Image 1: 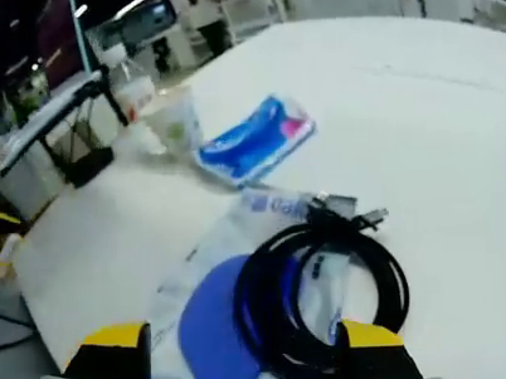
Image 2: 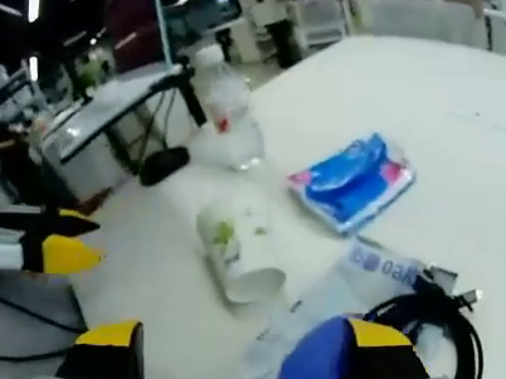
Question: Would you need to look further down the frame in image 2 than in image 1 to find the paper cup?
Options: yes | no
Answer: yes

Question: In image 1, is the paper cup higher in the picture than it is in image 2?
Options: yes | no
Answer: yes

